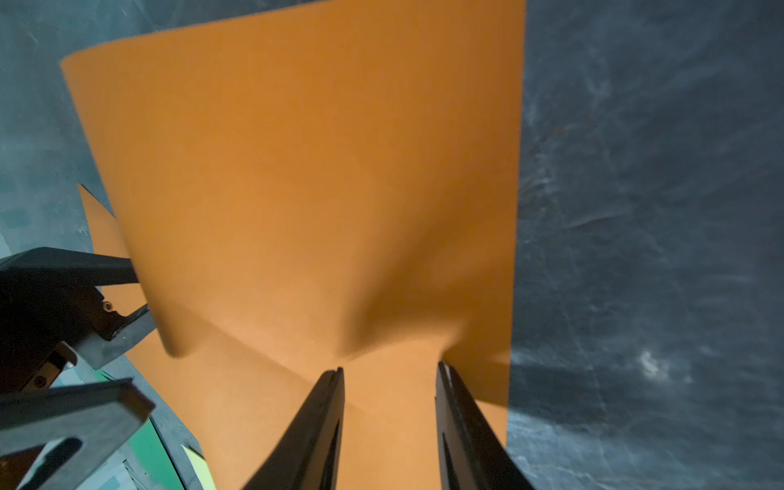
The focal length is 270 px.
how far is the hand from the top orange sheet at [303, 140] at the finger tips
8.3 cm
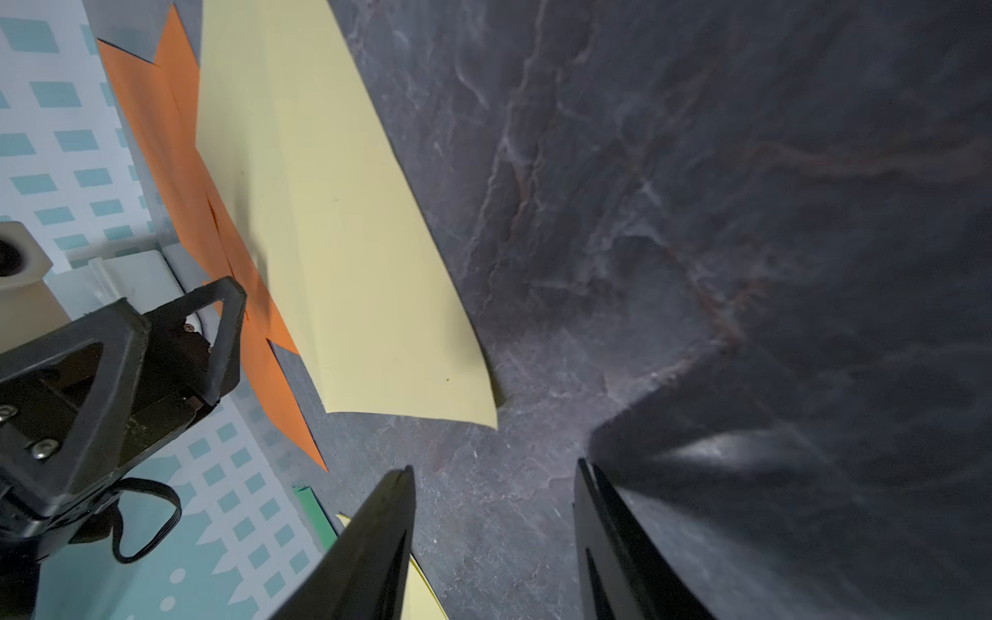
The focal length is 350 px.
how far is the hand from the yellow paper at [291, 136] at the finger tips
14.8 cm
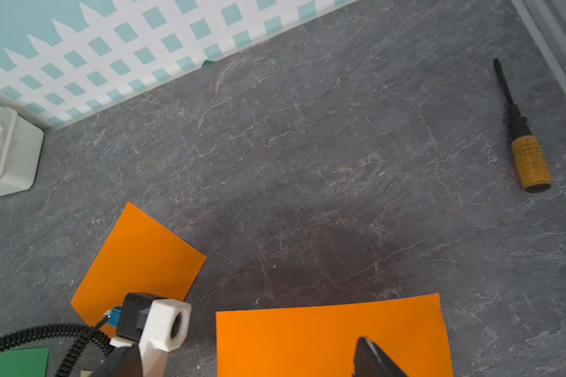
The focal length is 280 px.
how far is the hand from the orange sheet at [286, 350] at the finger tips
11.5 cm
